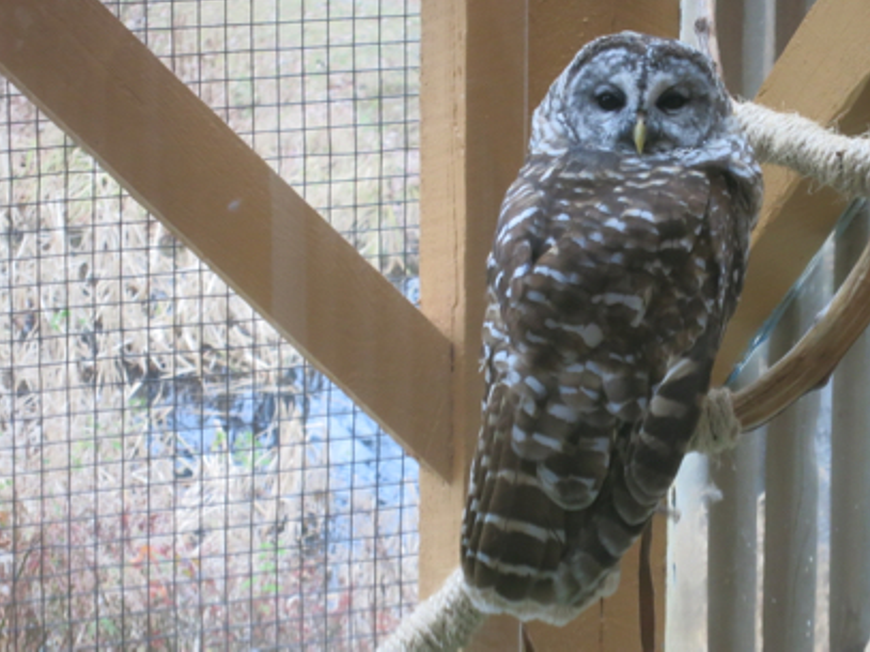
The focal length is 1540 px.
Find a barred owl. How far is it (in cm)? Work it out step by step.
Location: (603, 319)
Endpoints: (531, 618), (667, 41)
Apparent span = √((667 - 531)² + (618 - 41)²) = 593 px
Physical span ≈ 44.0 cm
Distance = focal length · physical span / apparent span = 1540 · 44.0 / 593 = 114.3 cm
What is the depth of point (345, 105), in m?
1.321
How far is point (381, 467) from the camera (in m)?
1.406
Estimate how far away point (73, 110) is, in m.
1.198
